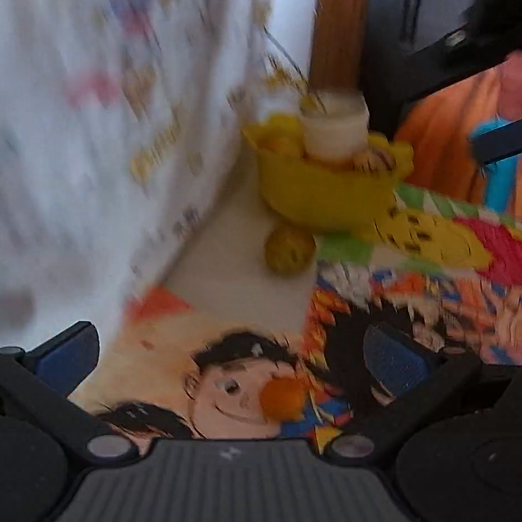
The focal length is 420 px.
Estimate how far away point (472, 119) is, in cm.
73.3
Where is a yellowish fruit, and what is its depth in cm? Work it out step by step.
Location: (288, 246)
Edge pixels: (265, 244), (313, 258)
Span in the image = √((313 − 265)² + (258 − 244)²) = 50 px
True span ≈ 4.9 cm
Distance = focal length × true span ÷ span in the image = 420 × 4.9 ÷ 50 = 41.2 cm
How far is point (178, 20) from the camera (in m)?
0.215
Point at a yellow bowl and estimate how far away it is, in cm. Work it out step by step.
Location: (319, 198)
Edge pixels: (258, 163), (393, 191)
Span in the image = √((393 − 258)² + (191 − 163)²) = 138 px
True span ≈ 16.1 cm
Distance = focal length × true span ÷ span in the image = 420 × 16.1 ÷ 138 = 49.0 cm
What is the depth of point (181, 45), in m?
0.227
